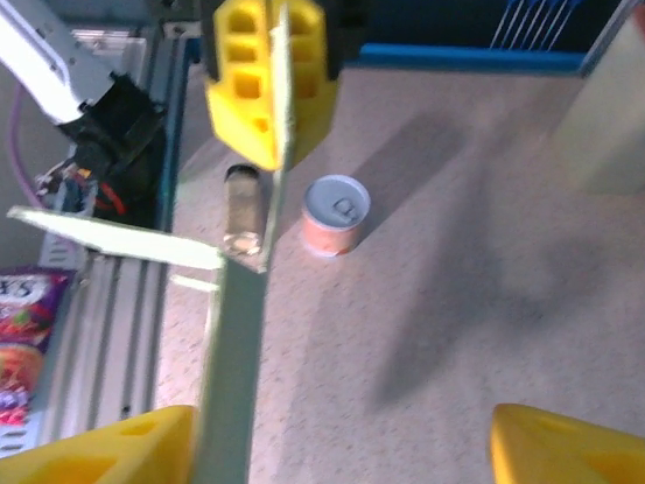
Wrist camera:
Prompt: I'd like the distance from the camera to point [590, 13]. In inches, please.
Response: 30.5 in

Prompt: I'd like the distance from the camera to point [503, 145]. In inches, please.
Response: 26.7 in

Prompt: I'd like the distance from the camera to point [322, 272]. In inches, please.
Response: 21.4 in

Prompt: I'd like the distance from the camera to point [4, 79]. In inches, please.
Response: 26.2 in

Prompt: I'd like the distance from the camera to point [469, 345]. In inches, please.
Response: 20.0 in

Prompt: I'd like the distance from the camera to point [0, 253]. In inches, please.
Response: 20.6 in

